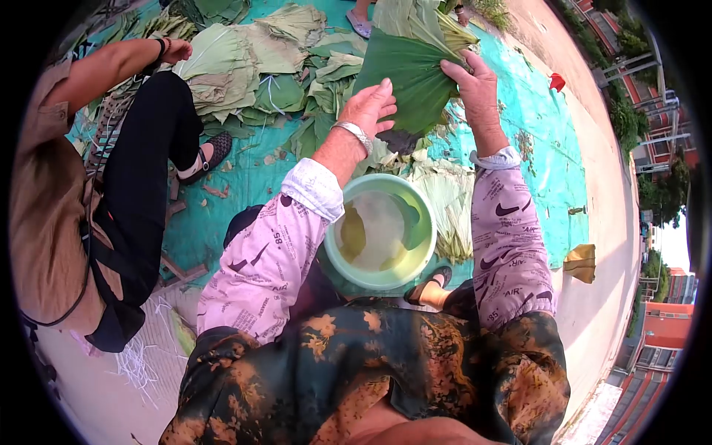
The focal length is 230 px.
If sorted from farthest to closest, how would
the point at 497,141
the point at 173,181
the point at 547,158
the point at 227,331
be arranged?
the point at 547,158 > the point at 173,181 > the point at 497,141 > the point at 227,331

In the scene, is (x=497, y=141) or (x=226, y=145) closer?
(x=497, y=141)

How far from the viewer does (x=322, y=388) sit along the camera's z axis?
17.5 centimetres

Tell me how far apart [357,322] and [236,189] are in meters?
0.608

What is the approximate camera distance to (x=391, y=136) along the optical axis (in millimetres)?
443

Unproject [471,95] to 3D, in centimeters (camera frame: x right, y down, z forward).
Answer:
(15.0, -16.7, 23.9)

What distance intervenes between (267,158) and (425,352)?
27.49 inches

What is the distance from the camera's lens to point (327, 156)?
25.8 centimetres

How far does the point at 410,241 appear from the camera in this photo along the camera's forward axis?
76.2 cm

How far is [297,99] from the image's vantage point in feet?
2.228

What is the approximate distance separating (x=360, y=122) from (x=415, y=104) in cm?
14.9

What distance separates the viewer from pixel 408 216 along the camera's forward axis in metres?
0.767

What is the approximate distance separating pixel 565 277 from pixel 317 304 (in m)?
1.807

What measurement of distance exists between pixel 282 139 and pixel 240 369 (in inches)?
28.26

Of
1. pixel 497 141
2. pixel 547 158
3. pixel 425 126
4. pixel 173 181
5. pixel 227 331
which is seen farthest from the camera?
pixel 547 158

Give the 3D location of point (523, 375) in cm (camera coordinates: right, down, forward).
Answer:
(14.2, 13.2, 12.0)

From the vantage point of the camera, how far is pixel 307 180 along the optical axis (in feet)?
0.817

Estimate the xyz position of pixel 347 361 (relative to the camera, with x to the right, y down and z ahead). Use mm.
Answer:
(-11, 152, 212)

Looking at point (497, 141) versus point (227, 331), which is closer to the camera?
point (227, 331)

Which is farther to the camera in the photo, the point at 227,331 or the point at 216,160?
the point at 216,160

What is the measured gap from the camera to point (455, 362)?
0.194 m

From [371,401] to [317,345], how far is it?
0.279 ft

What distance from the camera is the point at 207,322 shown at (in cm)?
18.6
